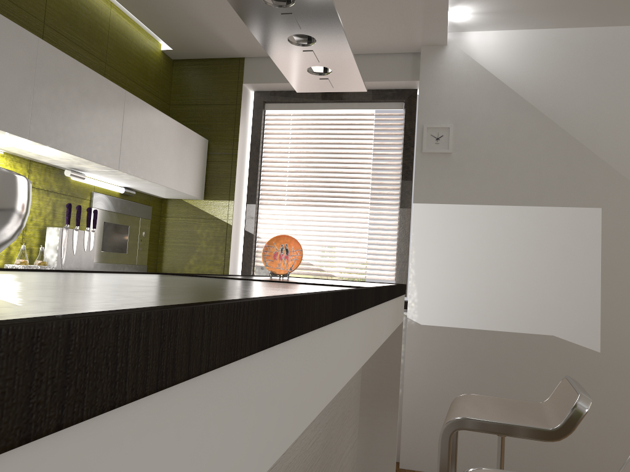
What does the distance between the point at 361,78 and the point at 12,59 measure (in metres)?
1.38

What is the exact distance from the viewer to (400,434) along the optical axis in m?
3.47

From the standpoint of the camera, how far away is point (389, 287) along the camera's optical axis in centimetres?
193

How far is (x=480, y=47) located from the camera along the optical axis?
11.3 ft

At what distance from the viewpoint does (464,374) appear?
3307 mm

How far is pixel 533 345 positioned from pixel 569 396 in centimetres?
158

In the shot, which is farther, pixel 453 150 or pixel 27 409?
pixel 453 150

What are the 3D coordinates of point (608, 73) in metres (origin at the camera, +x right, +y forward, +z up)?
(1.76, 3.26, 0.97)

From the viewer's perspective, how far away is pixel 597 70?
10.7 ft

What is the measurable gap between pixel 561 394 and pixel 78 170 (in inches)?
99.7

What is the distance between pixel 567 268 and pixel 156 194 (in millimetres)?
2678

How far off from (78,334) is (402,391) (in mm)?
3423

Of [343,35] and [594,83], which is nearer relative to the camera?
[343,35]

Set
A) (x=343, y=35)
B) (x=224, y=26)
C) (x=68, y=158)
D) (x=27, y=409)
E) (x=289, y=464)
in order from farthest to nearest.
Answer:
(x=224, y=26), (x=68, y=158), (x=343, y=35), (x=289, y=464), (x=27, y=409)

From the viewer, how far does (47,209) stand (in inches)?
111

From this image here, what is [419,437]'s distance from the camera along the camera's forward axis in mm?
3335

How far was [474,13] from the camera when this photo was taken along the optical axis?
322 centimetres

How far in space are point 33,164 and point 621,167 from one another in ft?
10.6

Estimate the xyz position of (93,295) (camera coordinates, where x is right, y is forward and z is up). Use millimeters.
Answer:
(-207, 509, -55)

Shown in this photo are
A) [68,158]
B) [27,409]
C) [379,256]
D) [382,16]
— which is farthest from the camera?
[379,256]

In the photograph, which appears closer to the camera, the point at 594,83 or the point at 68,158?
the point at 68,158

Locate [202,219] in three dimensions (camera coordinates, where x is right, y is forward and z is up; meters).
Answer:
(-0.80, 3.89, 0.12)

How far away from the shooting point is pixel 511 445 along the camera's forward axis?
127 inches
